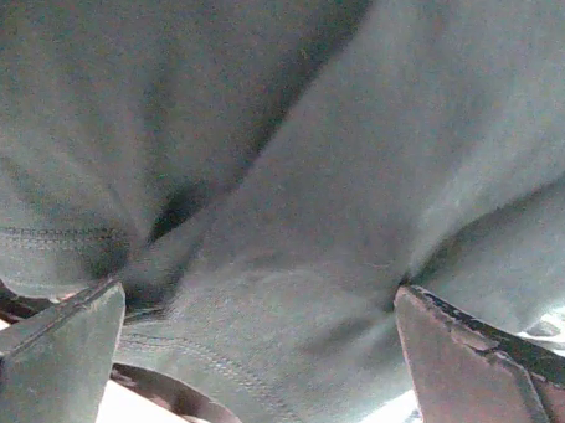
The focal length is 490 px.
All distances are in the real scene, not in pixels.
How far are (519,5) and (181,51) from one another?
2.83 inches

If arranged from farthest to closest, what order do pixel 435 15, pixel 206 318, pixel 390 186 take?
pixel 206 318 → pixel 390 186 → pixel 435 15

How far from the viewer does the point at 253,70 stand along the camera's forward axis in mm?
115

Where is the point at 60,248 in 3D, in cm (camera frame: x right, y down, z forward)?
(-7.0, 1.2, 14.9)

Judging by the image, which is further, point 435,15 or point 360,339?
point 360,339

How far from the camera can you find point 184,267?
14.7cm

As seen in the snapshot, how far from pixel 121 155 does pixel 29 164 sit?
2.8 cm

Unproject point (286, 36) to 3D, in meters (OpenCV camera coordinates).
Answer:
(0.001, -0.039, 0.109)

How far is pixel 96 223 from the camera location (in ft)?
0.483

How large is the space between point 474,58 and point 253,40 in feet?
0.157

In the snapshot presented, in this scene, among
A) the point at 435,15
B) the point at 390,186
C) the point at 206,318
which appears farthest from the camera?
the point at 206,318

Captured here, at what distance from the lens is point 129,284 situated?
0.492 ft

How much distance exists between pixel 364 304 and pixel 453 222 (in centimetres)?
4.1

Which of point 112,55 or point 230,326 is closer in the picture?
point 112,55

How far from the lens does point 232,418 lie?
29.8 cm

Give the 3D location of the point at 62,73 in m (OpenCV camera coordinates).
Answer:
(-0.055, -0.034, 0.119)

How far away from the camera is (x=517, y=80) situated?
0.346ft

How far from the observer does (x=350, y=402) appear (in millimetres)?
182

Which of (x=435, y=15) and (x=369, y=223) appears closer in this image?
(x=435, y=15)

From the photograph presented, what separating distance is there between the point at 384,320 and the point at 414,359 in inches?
1.00

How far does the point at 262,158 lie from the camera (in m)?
0.128

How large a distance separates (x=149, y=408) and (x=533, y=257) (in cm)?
23.3

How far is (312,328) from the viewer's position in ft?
0.531
